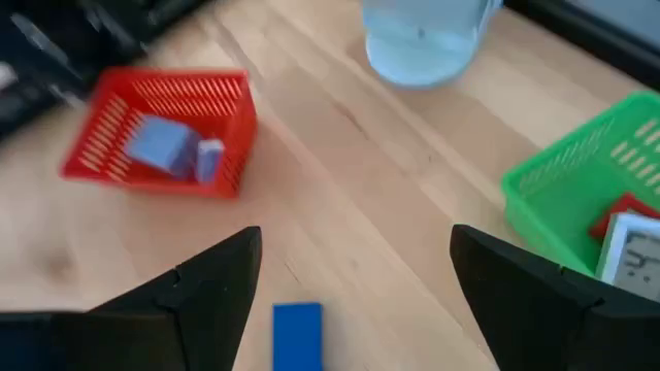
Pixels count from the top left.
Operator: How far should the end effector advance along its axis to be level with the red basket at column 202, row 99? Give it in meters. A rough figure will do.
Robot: Around 0.24 meters
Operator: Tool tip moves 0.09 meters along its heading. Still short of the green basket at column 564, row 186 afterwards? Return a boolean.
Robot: True
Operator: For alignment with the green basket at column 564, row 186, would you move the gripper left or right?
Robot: Right
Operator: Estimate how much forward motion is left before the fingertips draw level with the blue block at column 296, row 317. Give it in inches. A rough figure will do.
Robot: Around 4 inches
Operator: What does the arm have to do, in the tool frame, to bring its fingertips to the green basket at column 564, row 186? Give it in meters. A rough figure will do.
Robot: Right by 0.16 meters, then down by 0.03 meters, then forward by 0.13 meters
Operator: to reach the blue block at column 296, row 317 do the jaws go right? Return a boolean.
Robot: False
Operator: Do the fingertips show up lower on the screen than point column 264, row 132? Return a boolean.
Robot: True
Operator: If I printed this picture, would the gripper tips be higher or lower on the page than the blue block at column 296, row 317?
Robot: Higher
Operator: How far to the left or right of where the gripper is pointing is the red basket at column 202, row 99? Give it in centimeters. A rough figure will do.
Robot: Left by 13 centimeters
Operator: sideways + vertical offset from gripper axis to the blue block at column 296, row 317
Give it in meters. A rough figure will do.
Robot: Left by 0.03 meters, then down by 0.12 meters
